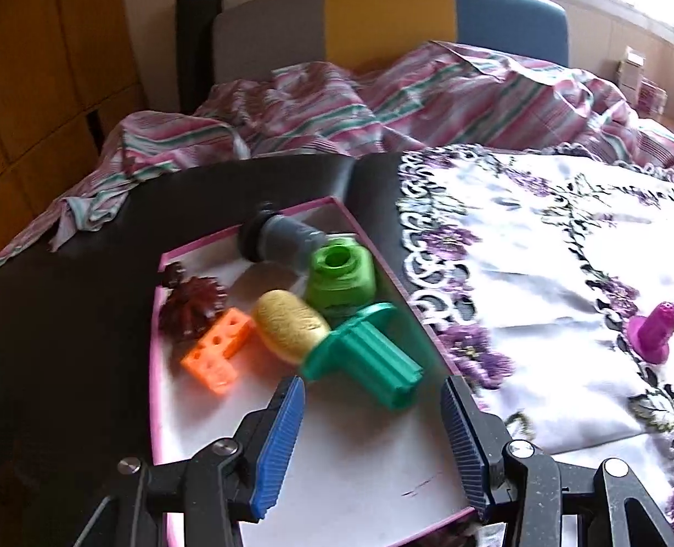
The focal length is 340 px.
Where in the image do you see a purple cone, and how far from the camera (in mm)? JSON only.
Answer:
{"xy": [651, 332], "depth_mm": 195}

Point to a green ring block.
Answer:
(341, 275)

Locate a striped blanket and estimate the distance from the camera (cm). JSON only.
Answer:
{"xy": [374, 97], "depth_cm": 68.7}

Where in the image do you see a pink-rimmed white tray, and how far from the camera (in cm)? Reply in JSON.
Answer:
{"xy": [352, 480], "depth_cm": 17.1}

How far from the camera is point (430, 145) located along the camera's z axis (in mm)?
635

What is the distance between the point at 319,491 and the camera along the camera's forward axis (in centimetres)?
16.9

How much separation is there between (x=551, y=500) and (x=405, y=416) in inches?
6.07

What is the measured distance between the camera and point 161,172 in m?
0.562

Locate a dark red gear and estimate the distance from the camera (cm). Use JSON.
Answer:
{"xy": [190, 305], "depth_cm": 24.6}

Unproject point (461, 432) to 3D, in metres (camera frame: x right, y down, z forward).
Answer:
(0.035, 0.045, 0.085)

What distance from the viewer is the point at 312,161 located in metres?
0.501

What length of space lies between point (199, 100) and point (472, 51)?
87.9 cm

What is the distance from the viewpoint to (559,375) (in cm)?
20.0

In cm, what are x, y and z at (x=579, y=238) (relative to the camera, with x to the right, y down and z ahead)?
(27.4, -4.5, 31.3)

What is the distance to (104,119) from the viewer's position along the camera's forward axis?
95.8cm

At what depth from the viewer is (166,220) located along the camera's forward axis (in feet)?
1.436

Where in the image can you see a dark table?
(72, 349)

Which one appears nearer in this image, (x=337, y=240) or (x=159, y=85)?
(x=337, y=240)

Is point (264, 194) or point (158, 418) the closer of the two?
point (158, 418)

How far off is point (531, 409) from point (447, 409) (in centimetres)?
13.2

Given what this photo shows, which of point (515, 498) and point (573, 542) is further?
point (573, 542)

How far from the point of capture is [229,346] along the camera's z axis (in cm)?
23.6

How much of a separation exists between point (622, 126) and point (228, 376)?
76.8 cm
